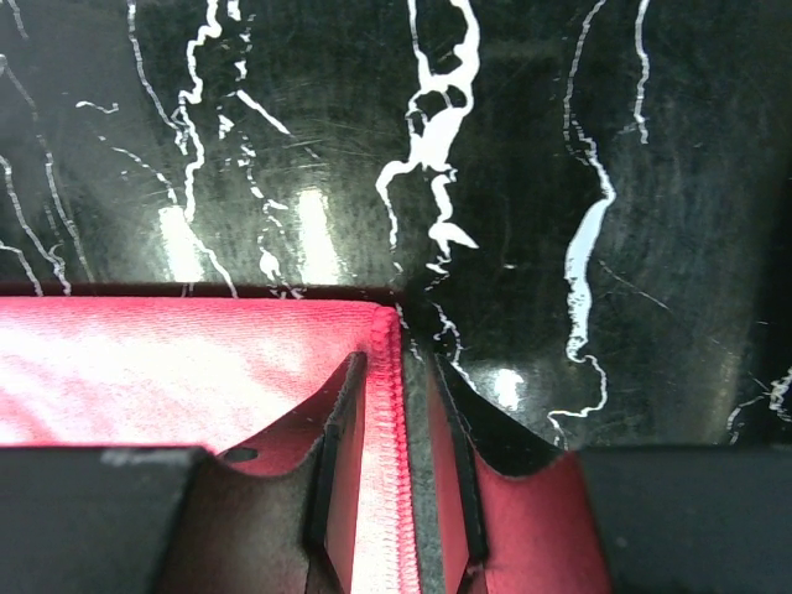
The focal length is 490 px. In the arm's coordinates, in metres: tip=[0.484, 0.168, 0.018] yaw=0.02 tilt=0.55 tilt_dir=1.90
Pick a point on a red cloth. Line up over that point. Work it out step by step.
Red cloth: at (100, 371)
Spot straight below the gripper: (395, 365)
Gap right in the image: about -0.107 m
Gap up in the image: about -0.012 m
Image right, in the arm's axes = (cos(yaw), sin(yaw)) = (cos(0.02), sin(0.02)) = (1.000, 0.020)
Image up, in the arm's axes = (-sin(yaw), cos(yaw)) = (-0.020, 1.000)
Move = gap right * image right + gap up * image up = -0.107 * (1.000, 0.020) + (-0.012) * (-0.020, 1.000) = (-0.107, -0.014) m
Goal = tip + move = (0.484, 0.168) + (-0.107, -0.014) = (0.377, 0.154) m
Distance to move = sqrt((-0.107)^2 + (-0.014)^2) = 0.108 m
Lined up to begin with (within 0.02 m)? 0.108 >= 0.02, so no
